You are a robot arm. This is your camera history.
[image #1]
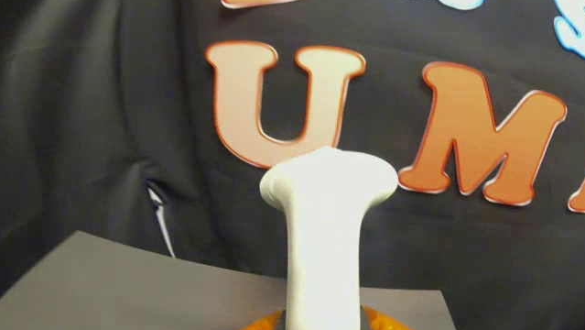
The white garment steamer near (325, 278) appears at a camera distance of 127 millimeters.
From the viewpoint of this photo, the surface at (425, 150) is 560 millimeters away.
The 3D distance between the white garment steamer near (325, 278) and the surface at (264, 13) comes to 639 millimeters.
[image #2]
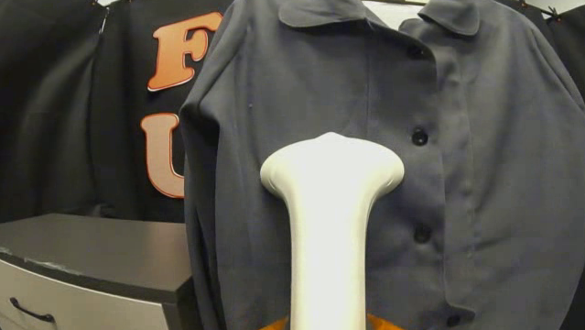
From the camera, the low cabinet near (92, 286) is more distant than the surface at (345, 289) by 114 millimeters.
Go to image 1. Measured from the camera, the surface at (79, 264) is 310 millimeters away.
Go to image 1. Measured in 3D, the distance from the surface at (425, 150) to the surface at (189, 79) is 559 millimeters.
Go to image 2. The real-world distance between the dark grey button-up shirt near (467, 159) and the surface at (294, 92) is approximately 174 millimeters.
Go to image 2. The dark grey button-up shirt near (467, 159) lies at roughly 241 millimeters from the camera.
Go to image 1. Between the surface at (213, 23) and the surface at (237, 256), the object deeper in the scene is the surface at (237, 256).
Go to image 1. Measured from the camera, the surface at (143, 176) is 761 millimeters away.
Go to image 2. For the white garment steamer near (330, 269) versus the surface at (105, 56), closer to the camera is the white garment steamer near (330, 269).
